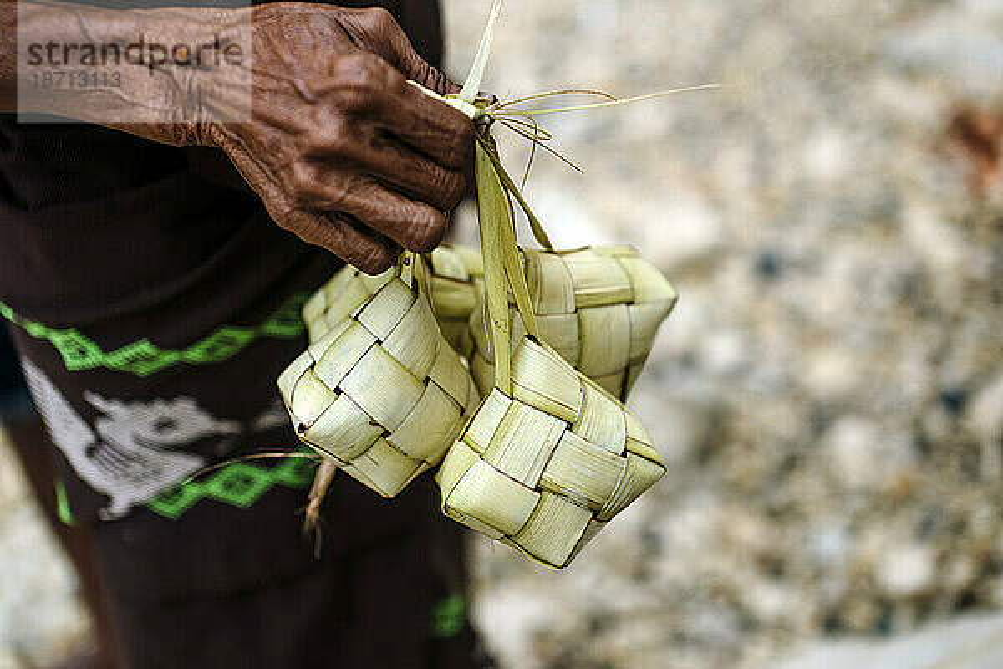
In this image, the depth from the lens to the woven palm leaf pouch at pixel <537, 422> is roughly 25in.
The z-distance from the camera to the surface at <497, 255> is 25in.
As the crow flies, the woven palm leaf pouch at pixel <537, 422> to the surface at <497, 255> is 3in.
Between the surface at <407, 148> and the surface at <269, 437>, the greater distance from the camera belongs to the surface at <269, 437>.
